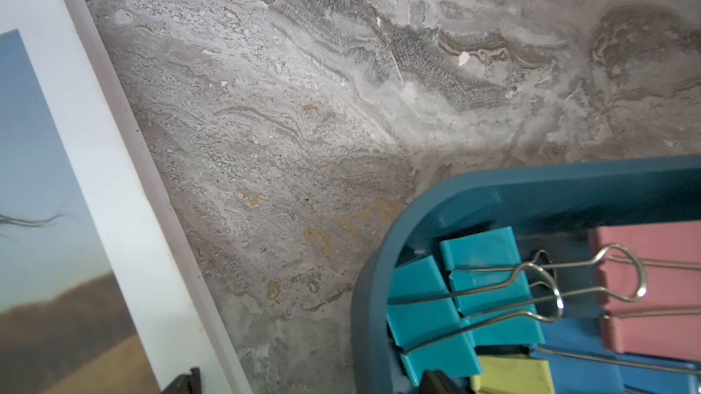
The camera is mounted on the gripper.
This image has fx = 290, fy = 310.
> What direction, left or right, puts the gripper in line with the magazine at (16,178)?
Left.
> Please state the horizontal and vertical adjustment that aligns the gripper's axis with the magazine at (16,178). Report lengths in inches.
Left: 4.0 inches, up: 2.1 inches.
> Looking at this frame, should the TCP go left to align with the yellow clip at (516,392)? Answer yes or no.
No.
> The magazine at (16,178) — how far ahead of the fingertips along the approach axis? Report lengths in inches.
Roughly 1.2 inches.
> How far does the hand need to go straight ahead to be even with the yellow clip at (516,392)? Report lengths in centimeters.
Roughly 1.8 centimeters.
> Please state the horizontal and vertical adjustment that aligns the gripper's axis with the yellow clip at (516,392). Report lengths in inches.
Right: 3.6 inches, down: 1.4 inches.
